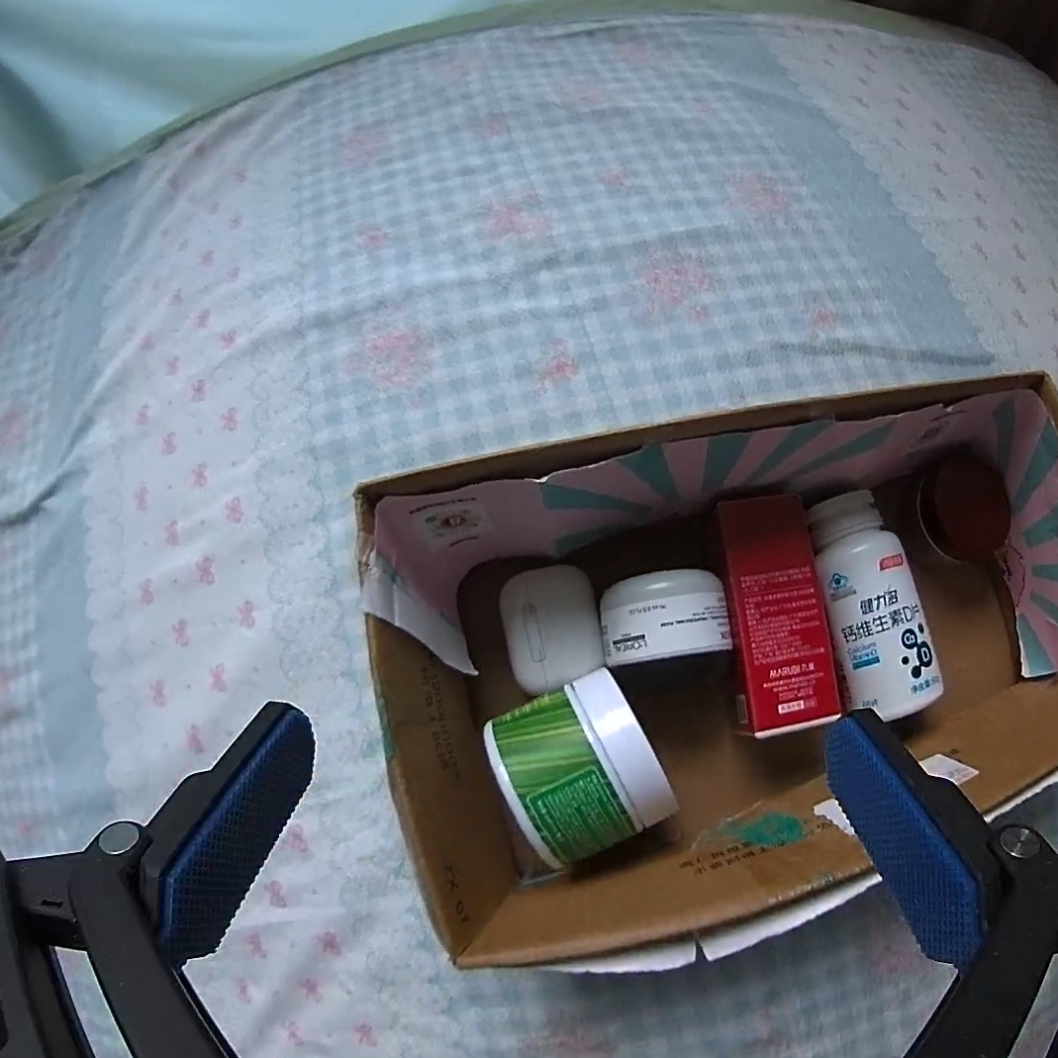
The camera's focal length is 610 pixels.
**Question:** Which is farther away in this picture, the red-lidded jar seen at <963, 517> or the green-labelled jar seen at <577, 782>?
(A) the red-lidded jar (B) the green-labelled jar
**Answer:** A

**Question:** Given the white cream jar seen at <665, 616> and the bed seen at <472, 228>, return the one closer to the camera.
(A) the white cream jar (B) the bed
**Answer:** A

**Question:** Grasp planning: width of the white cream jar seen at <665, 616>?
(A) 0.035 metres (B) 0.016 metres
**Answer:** A

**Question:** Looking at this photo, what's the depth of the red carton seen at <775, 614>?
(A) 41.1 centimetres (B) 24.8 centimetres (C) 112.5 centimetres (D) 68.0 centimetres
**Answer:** B

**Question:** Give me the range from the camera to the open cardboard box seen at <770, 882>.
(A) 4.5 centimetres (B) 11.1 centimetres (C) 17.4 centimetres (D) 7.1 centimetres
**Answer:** C

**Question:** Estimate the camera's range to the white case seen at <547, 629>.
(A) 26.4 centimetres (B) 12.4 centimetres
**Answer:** A

